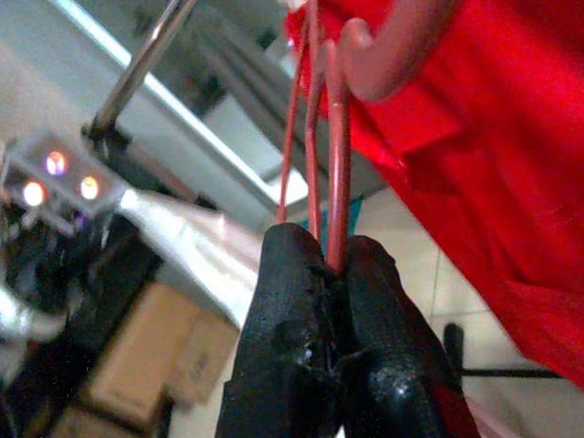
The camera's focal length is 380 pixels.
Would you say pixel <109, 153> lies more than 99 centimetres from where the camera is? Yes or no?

no

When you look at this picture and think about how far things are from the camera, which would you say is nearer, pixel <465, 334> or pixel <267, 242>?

pixel <267, 242>

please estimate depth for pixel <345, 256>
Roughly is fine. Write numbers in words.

eight centimetres

